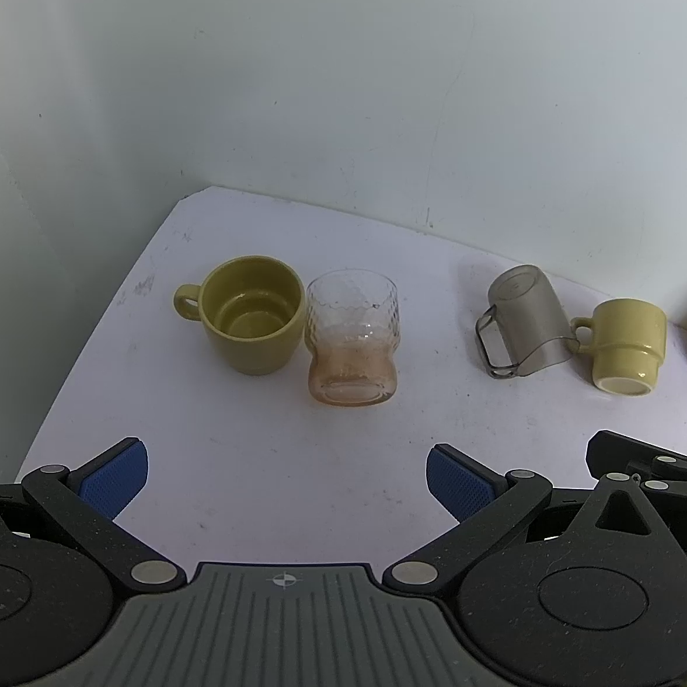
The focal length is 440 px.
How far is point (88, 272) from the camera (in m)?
0.902
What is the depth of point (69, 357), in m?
1.029
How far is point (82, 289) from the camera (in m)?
0.987
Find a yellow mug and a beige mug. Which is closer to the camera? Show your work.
Yellow mug: at (248, 306), depth: about 41.6 cm
Beige mug: at (627, 330), depth: about 33.0 cm
Compare the depths: 33.0 < 41.6
Closer: beige mug
